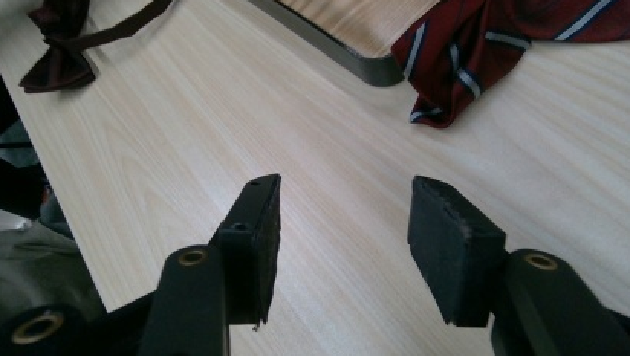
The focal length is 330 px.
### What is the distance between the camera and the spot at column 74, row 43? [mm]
276

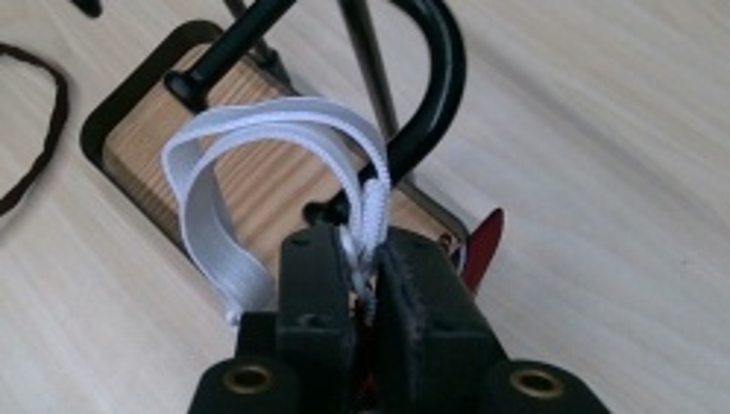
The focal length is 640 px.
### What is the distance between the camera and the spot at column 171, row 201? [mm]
332

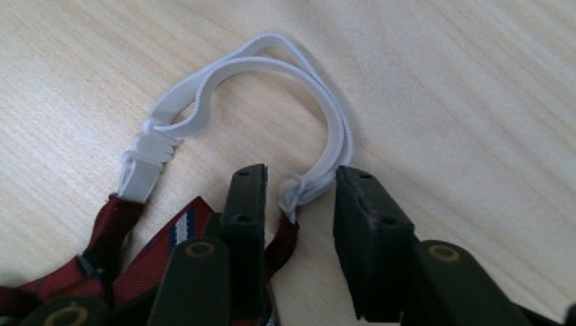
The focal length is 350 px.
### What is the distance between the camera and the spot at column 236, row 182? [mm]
86

